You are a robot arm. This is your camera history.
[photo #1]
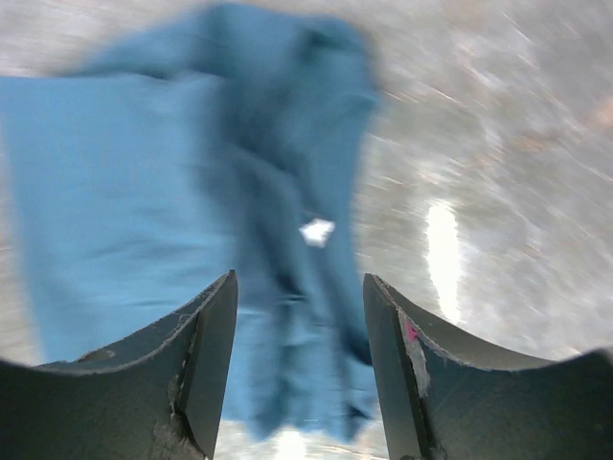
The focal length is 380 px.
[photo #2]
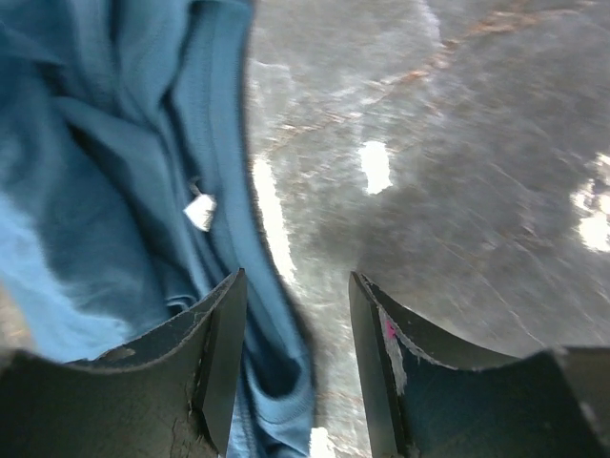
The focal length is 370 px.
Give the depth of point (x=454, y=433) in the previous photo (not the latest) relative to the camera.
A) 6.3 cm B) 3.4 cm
A) 6.3 cm
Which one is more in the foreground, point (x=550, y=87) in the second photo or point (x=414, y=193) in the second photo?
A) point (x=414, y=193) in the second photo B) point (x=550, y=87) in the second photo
B) point (x=550, y=87) in the second photo
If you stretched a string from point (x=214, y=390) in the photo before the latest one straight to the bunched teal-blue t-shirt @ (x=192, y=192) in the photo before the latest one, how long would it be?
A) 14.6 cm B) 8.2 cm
A) 14.6 cm
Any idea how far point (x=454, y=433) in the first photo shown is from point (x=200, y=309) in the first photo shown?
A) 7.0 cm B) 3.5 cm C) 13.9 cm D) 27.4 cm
A) 7.0 cm
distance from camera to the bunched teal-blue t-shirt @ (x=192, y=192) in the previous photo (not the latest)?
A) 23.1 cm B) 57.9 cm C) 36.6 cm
A) 23.1 cm
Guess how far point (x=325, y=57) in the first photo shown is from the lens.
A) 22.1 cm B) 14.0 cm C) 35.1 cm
A) 22.1 cm
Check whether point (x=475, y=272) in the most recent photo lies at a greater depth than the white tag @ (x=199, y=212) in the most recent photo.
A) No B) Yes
A) No
